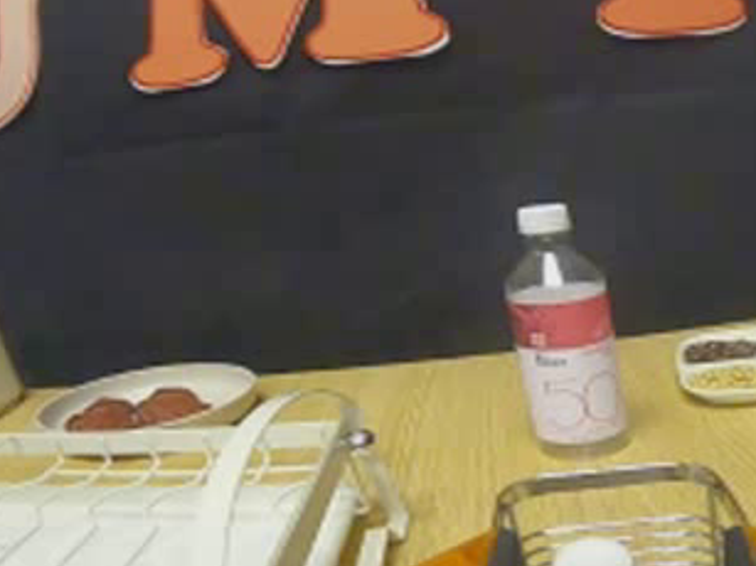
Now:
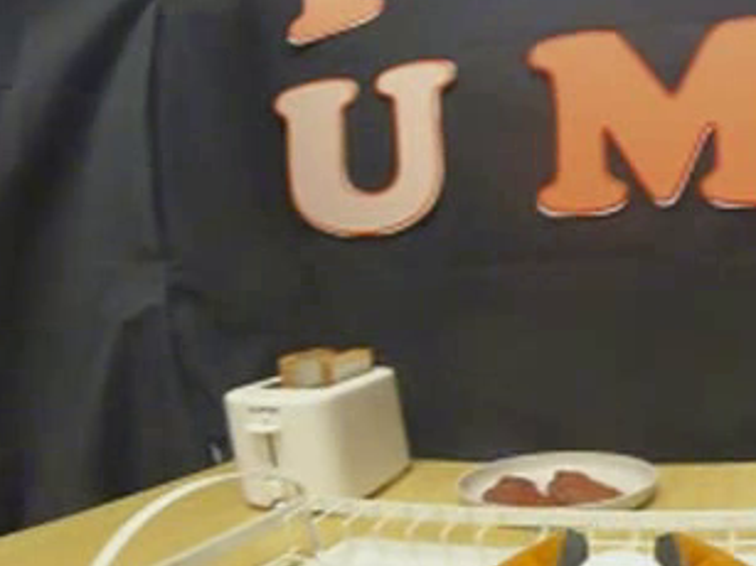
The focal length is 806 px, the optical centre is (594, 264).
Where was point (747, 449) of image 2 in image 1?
[370, 349]
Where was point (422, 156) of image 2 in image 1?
[20, 42]
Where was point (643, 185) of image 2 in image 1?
[243, 48]
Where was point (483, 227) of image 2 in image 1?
[81, 114]
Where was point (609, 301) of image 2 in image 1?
[210, 189]
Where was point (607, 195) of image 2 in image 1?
[204, 63]
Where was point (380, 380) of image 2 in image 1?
out of view
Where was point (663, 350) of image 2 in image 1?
[273, 241]
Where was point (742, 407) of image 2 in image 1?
[367, 301]
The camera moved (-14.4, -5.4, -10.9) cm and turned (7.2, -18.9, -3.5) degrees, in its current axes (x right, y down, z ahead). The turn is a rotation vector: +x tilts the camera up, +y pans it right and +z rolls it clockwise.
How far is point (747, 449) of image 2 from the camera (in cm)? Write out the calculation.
Match in image 1: (370, 349)
Lens distortion: too large to triangulate
Depth: about 93.9 cm
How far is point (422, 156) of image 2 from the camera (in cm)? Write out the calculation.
Match in image 1: (20, 42)
Lens distortion: too large to triangulate
Depth: about 105.5 cm
